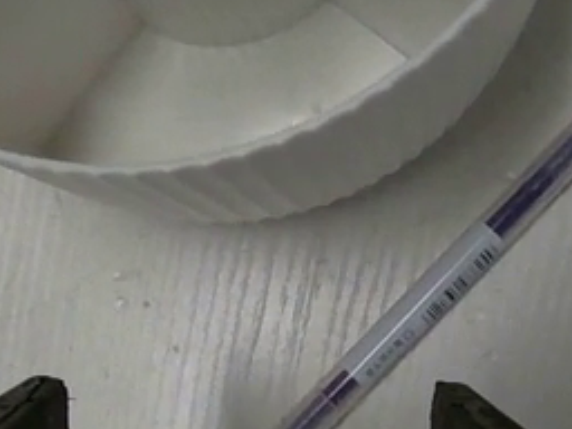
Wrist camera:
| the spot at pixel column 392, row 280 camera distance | 22 centimetres. |
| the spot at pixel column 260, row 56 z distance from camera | 21 centimetres. |
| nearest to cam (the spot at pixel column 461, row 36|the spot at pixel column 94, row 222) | The spot at pixel column 461, row 36. |
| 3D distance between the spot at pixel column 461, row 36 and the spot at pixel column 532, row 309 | 10 centimetres. |
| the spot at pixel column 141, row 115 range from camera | 21 centimetres. |
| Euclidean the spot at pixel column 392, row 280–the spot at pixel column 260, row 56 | 6 centimetres. |
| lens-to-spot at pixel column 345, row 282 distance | 22 centimetres. |
